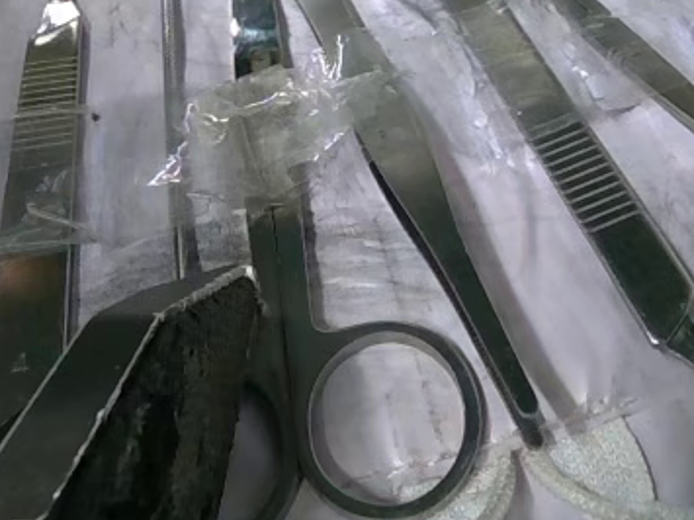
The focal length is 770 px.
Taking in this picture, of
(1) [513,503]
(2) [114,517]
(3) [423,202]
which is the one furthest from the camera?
(3) [423,202]

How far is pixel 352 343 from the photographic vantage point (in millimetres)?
104

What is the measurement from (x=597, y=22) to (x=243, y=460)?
0.09 m

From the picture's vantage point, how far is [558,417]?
94 millimetres

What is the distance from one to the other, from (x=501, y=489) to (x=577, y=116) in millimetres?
61

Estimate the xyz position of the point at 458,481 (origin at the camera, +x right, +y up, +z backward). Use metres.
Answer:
(0.013, -0.026, -0.091)

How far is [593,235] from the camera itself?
0.11 meters

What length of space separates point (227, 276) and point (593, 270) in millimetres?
49

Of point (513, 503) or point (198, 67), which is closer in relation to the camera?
point (513, 503)

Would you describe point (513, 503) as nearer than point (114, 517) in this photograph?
No

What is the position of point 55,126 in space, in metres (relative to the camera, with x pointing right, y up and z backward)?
(-0.048, 0.022, -0.134)

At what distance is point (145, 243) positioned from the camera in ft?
0.39

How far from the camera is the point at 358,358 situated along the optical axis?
0.341ft

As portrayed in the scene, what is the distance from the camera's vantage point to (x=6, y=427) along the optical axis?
2.82 inches

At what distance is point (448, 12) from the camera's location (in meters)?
0.14

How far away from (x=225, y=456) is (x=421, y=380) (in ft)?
0.09

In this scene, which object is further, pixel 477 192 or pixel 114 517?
pixel 477 192

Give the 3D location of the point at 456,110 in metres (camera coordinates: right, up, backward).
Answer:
(0.018, 0.024, -0.125)

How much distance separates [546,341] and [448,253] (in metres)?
0.02

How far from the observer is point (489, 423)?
0.10m

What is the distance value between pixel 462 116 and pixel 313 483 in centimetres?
6.2

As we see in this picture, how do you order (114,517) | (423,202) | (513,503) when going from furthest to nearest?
(423,202), (513,503), (114,517)

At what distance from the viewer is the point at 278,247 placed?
11.4 centimetres
